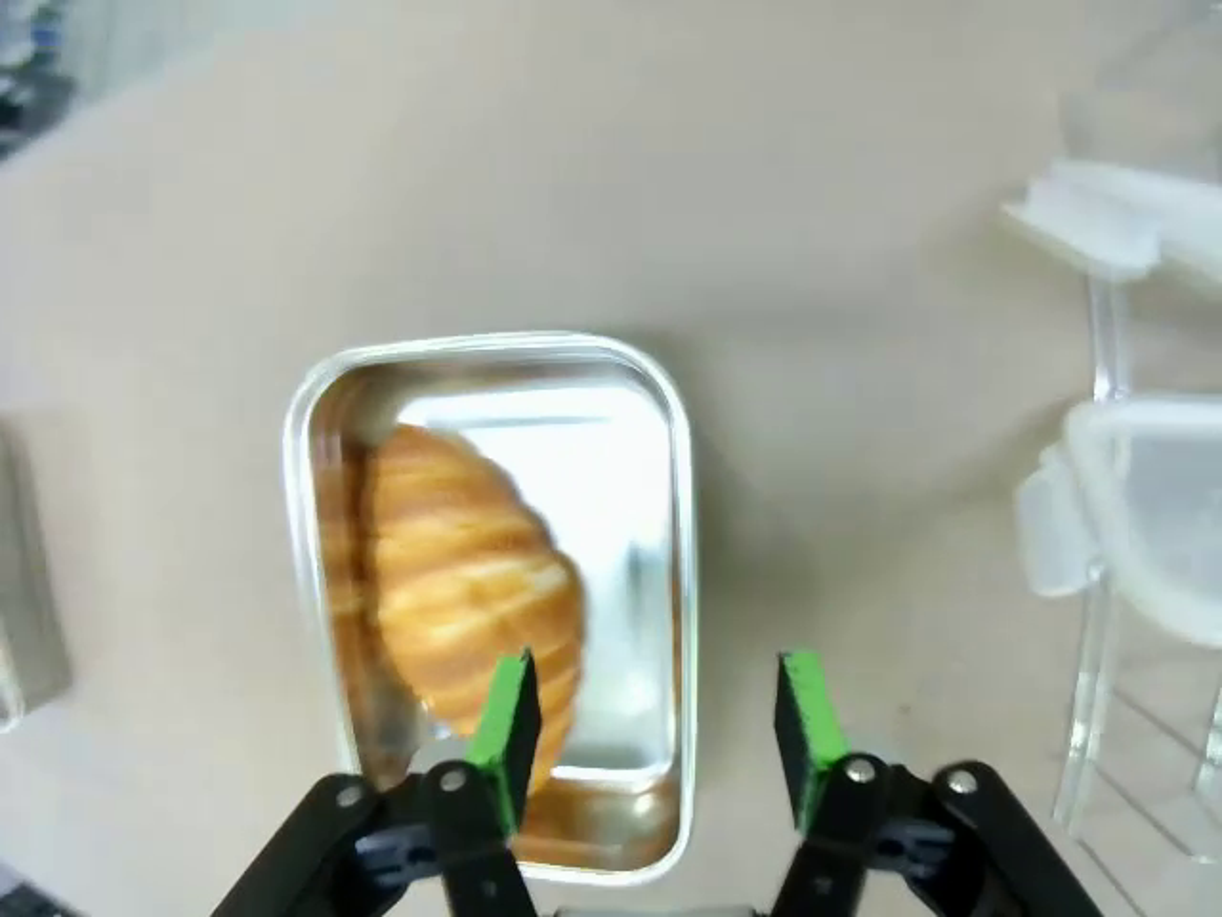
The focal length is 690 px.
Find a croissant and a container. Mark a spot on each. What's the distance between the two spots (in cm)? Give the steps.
Croissant: at (478, 587), depth ≈ 22.5 cm
Container: at (579, 415), depth ≈ 24.7 cm
Gap in the image plane ≈ 6.7 cm
Depth gap = 24.7 - 22.5 = 2.2 cm
Straight-line distance = sqrt(gap in the image plane^2 + depth gap^2) = sqrt(6.7^2 + 2.2^2) = 7.1 cm
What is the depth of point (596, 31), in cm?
22.5
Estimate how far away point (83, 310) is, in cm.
28.6
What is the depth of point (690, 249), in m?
0.233
